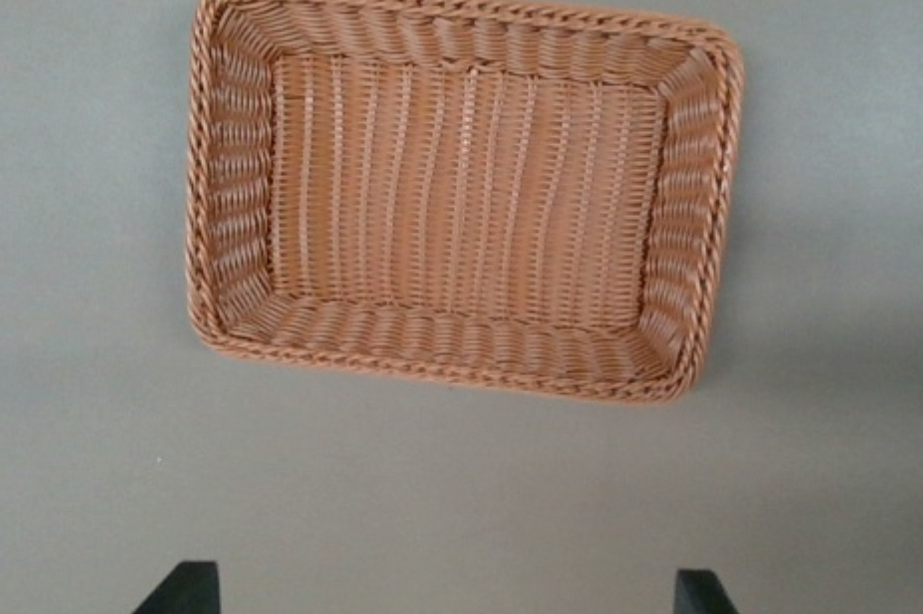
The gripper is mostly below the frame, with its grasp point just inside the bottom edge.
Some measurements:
Q: Give the distance from the end effector fingertips to the brown basket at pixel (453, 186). Report lengths in cm.
A: 41.5
